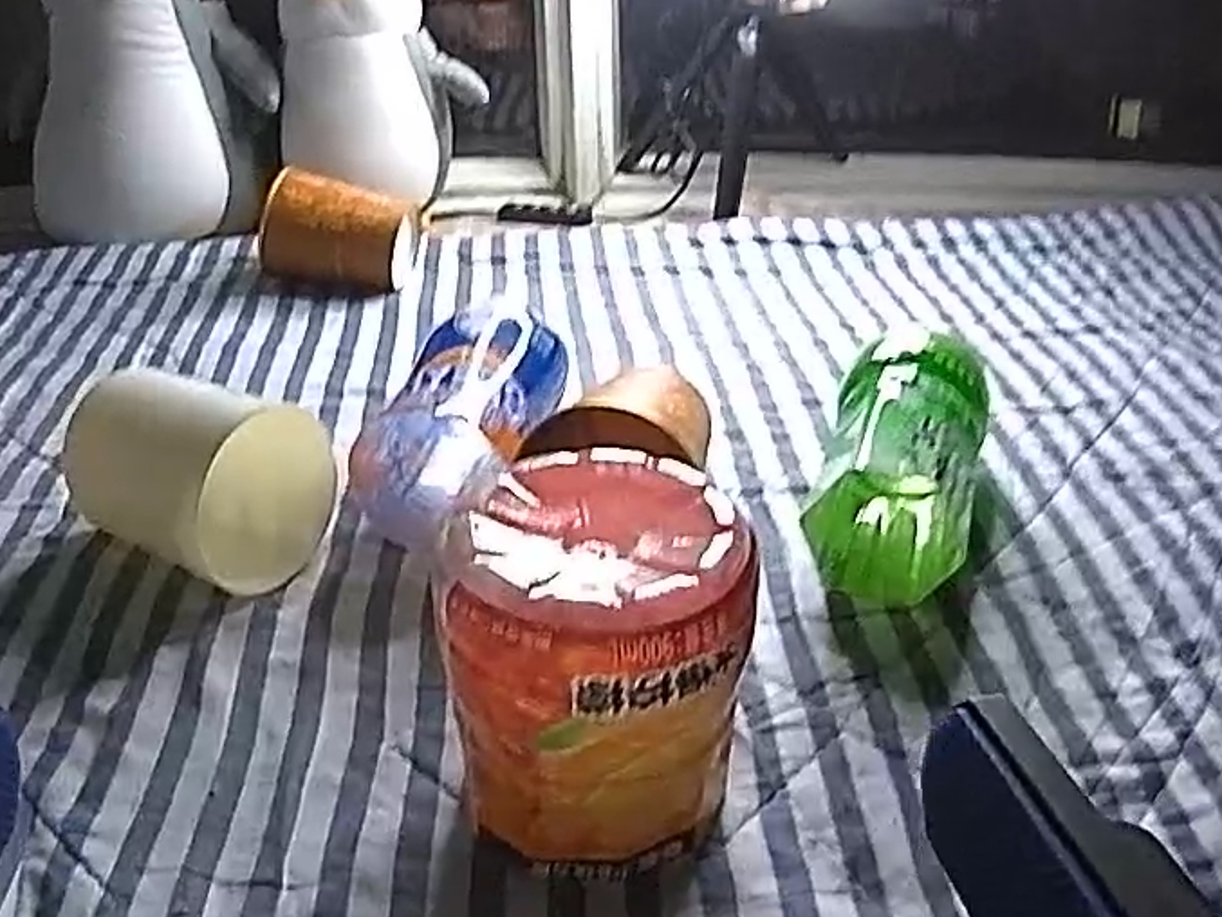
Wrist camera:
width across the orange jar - 7.4 cm
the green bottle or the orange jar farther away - The green bottle
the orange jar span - 11.9 cm
